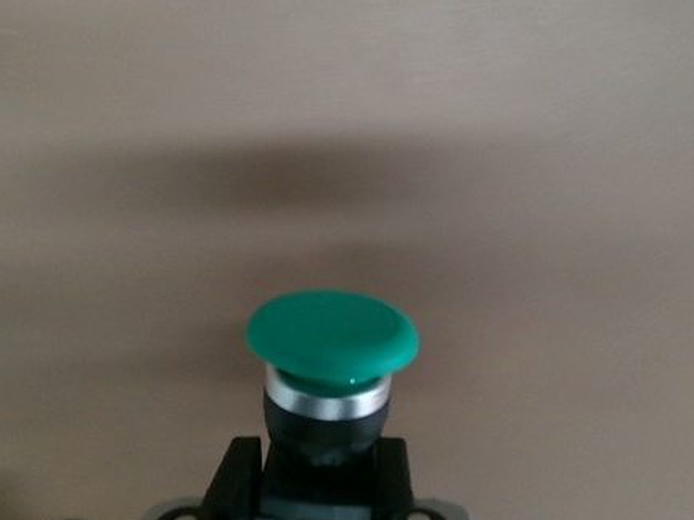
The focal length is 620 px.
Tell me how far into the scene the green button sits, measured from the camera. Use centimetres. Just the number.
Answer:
14.4
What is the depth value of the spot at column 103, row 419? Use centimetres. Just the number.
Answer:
30.8
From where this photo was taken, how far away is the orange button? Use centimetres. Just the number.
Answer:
Not in this picture
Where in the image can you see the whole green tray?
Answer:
Not found
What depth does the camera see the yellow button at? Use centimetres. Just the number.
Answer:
No yellow button in this image
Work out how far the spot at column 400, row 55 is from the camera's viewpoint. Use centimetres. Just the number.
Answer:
25.8
